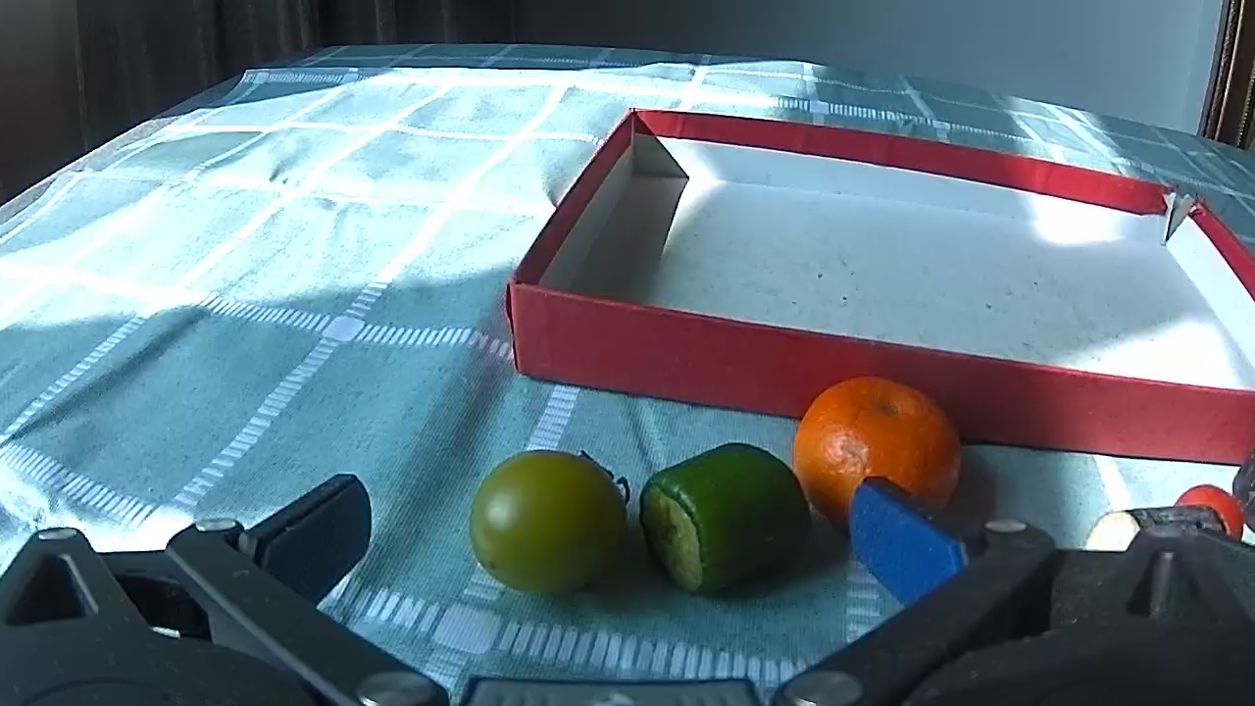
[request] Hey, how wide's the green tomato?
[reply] Just about 4 cm.
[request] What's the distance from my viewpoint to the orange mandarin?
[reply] Its depth is about 17 cm.
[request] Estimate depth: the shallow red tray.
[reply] Roughly 20 cm from the viewpoint.
